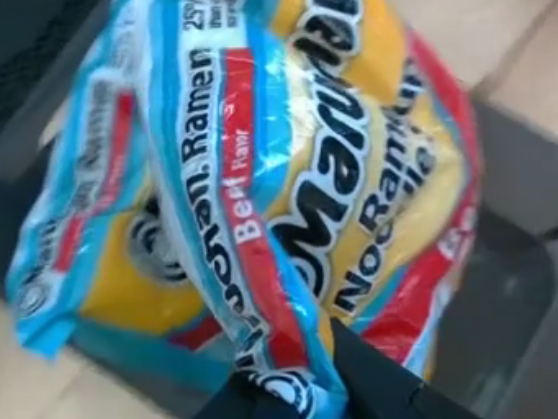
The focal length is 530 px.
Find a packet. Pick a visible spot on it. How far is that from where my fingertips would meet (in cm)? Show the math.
Where the fingertips would meet: pixel (307, 343), depth ≈ 11.0 cm
Packet: pixel (256, 207), depth ≈ 8.9 cm
Ahead = object depth − fingertip depth = 8.9 − 11.0 = -2.1 cm
Right of the fingertips ≈ -1.0 cm
Down from the fingertips ≈ -2.6 cm
Distance = √(ahead² + right² + down²) = √((-2.1)² + (-1.0)² + (-2.6)²) = 3.5 cm
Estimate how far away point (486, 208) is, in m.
0.224
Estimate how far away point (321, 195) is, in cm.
9.4
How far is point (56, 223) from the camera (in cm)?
13.7
